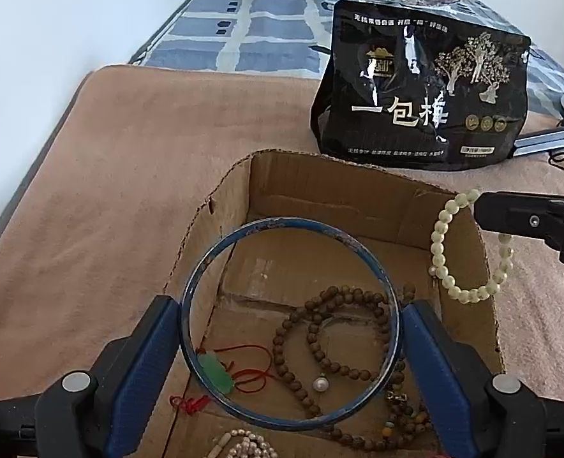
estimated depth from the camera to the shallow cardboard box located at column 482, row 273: 221 mm
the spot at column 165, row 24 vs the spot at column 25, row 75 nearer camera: the spot at column 25, row 75
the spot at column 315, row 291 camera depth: 267 mm
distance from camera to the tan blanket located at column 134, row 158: 351 mm
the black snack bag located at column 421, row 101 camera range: 350 mm
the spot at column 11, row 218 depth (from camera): 282 mm
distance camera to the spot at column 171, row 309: 113 mm
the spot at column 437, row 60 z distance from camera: 339 mm
